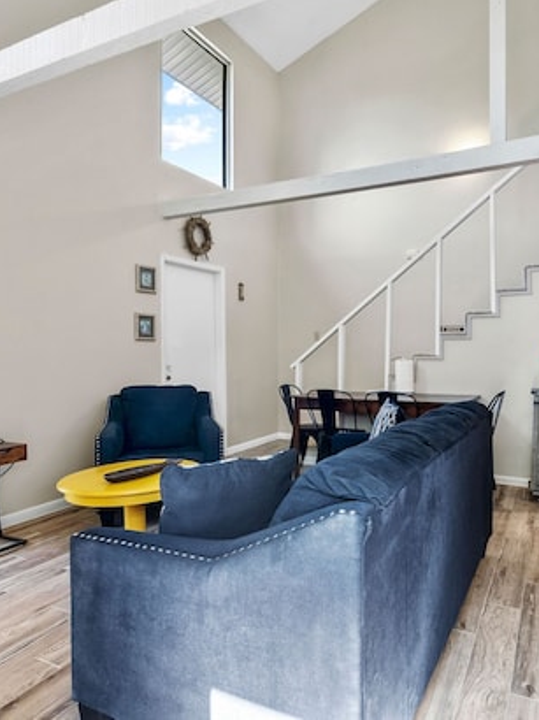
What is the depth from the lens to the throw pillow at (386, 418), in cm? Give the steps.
Edge pixels: (392, 398), (371, 439)
Real size parallel to the image plane: about 32.7 cm
Size in pixels = sqrt((392 - 371)^2 + (439 - 398)^2) = 46 px
Focal length: about 530 px
Distance from the camera = focal length * real size / size in pixels = 530 * 32.7 / 46 = 376.8 cm
